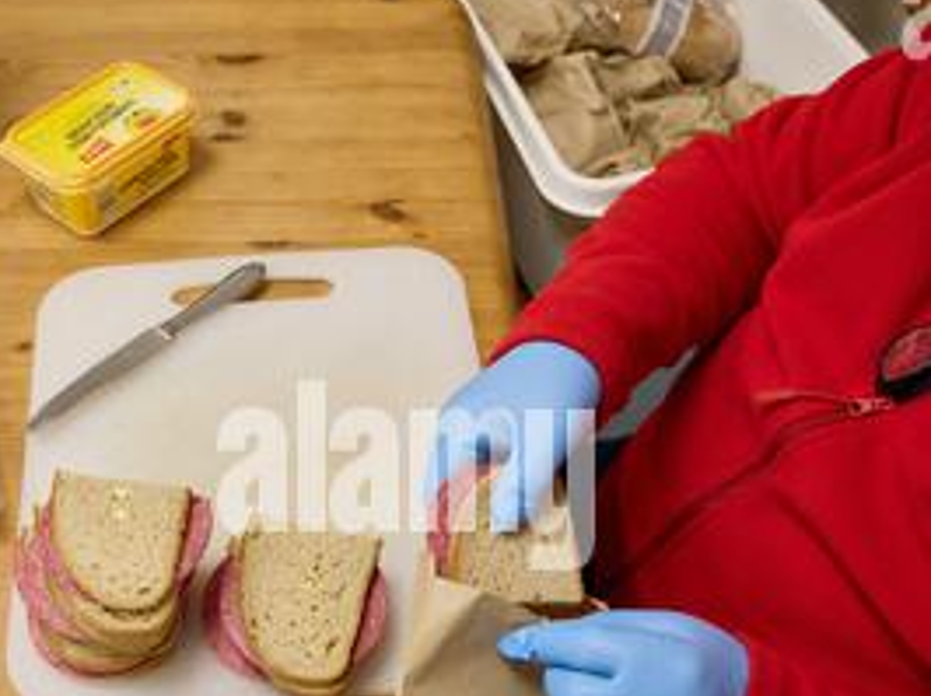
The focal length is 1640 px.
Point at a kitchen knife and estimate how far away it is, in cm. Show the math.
Position in the image: (152, 341)
Opposite edges: (29, 424), (264, 267)
Span in pixels = sqrt((264 - 29)^2 + (424 - 267)^2) = 283 px
Physical span ≈ 17.7 cm
Distance = focal length * physical span / span in pixels = 1640 * 17.7 / 283 = 102.6 cm
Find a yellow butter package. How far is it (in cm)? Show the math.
Position in the image: (103, 145)
Opposite edges: (29, 187), (190, 99)
Span in pixels = sqrt((190 - 29)^2 + (187 - 99)^2) = 183 px
Physical span ≈ 11.7 cm
Distance = focal length * physical span / span in pixels = 1640 * 11.7 / 183 = 104.9 cm
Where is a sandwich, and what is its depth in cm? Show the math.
Position in the image: (110, 571)
Opposite edges: (61, 669), (155, 484)
Span in pixels = sqrt((155 - 61)^2 + (669 - 484)^2) = 208 px
Physical span ≈ 10.9 cm
Distance = focal length * physical span / span in pixels = 1640 * 10.9 / 208 = 85.9 cm
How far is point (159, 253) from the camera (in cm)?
105.2
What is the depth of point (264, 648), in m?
0.85
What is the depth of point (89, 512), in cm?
88.2
